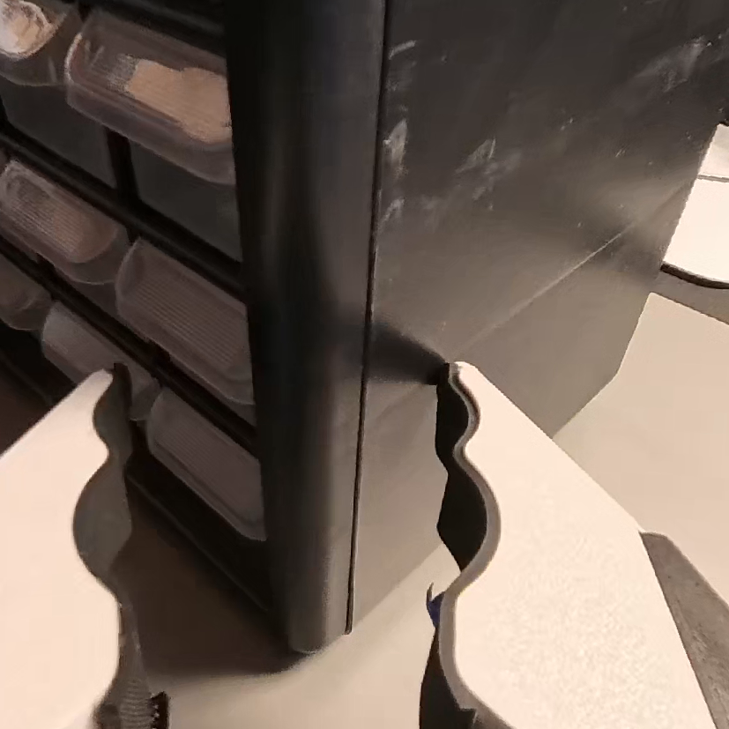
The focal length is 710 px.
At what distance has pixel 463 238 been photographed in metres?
0.137

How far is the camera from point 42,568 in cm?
7.9

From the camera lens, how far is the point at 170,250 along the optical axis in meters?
0.150

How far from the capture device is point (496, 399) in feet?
0.410

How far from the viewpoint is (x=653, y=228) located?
0.218 m

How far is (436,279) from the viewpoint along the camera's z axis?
0.136m

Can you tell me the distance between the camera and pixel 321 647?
183 millimetres
